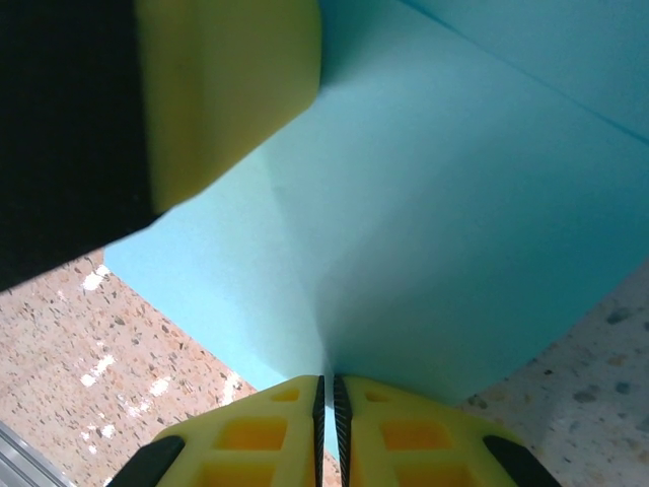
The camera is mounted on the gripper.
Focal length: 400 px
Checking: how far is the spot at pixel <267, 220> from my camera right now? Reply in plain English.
It's 83 millimeters away.

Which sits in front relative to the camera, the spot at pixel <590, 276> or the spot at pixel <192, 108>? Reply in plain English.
That would be the spot at pixel <192, 108>.

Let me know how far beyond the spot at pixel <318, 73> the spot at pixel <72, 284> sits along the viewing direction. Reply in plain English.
It's 64 millimeters farther away.

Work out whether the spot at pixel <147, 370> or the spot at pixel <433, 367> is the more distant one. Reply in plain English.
The spot at pixel <147, 370> is more distant.

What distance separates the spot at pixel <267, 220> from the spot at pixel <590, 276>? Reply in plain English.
I get 58 millimeters.

